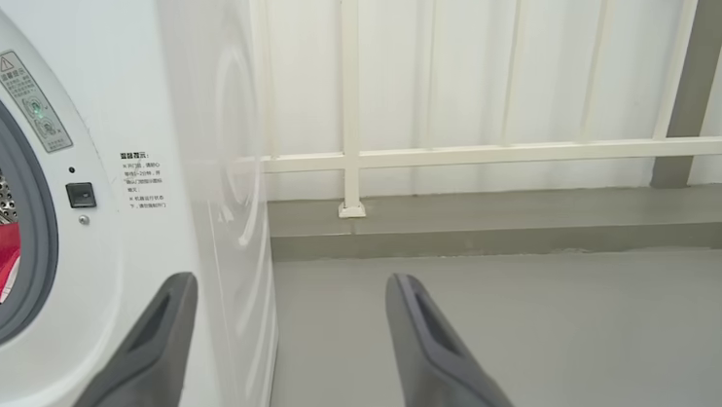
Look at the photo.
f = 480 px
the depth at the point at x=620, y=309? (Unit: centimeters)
That's 107.9 cm.
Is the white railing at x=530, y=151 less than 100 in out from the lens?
yes
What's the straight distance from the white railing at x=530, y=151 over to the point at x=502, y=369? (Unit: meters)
Around 0.670 m.
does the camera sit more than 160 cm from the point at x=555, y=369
no
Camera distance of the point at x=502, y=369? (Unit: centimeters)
It's about 89.0 cm away.
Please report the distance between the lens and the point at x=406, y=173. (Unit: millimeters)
The point at x=406, y=173 sits about 1494 mm away.
